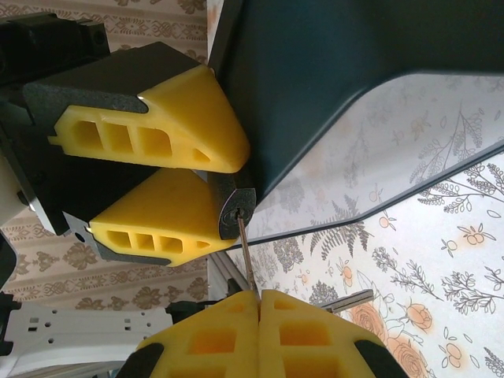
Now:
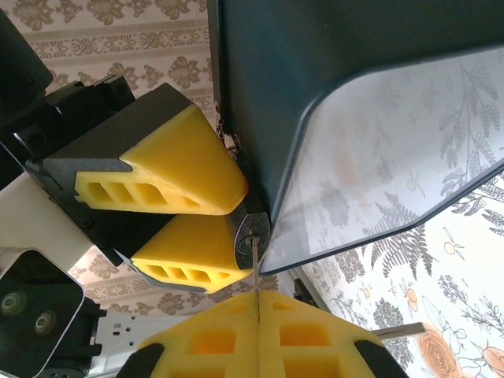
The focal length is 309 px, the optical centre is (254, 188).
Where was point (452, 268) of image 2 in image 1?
[385, 239]
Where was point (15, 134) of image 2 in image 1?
out of view
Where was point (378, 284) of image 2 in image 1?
[315, 268]
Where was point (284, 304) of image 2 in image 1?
on the gripper
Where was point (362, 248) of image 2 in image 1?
[303, 236]
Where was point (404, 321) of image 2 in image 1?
[339, 298]
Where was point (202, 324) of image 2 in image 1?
on the gripper
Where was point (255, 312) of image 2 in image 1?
on the gripper
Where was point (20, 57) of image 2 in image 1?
out of view
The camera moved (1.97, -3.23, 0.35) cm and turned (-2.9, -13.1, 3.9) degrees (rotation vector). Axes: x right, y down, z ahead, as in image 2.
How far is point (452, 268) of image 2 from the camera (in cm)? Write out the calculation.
In image 1: (385, 239)
Lens distortion: small
With the camera's turn undone = (385, 239) rotated by (2.9, 13.1, -3.9) degrees = (481, 216)
Parallax in y = 216 - 268 = -52 px
Pixels from centre = 216 - 188 = 28 px
Depth = (focal length × move down - pixels from centre × move ahead) / parallax = (309 × (-3.23) - 28 × 0.35) / (-52) = (-998.07 - 9.8) / (-52) = -1007.87 / (-52) = 19.4 cm
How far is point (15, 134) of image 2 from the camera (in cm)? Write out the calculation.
In image 1: out of view, so can't triangulate
Depth ≈ 12.3 cm
